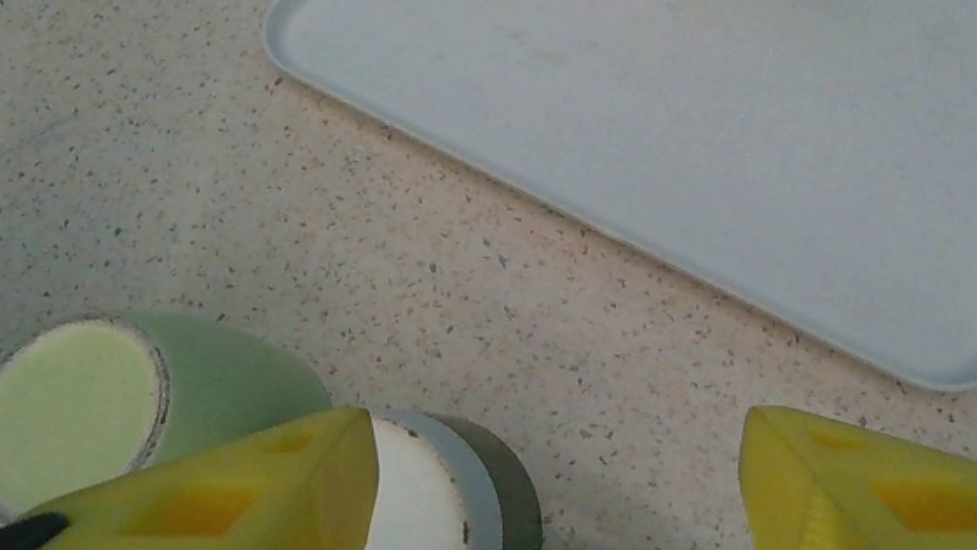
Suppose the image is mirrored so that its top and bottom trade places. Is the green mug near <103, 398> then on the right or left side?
left

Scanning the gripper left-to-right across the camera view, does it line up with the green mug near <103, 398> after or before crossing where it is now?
before

